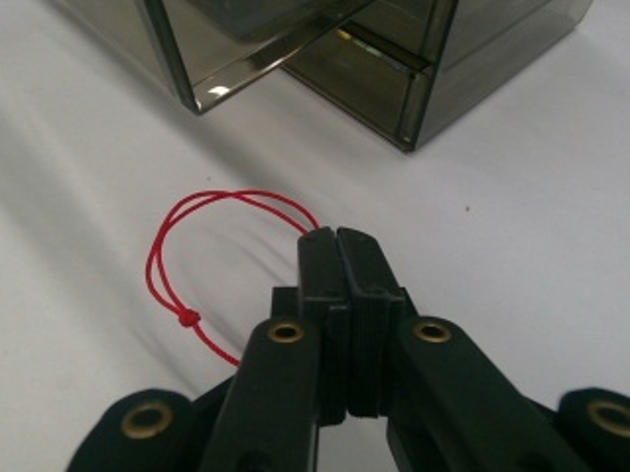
As for point 213,197 and point 46,392, the farther away is point 213,197.
The distance of point 623,274 from point 424,26 is about 10 centimeters.
Point 40,358 is at a depth of 12 centimeters.
Point 623,274 has a depth from the camera of 14 centimeters.
Point 424,26 is at a depth of 13 centimeters.
From where the picture was taken, point 512,360 is about 12 centimeters away.
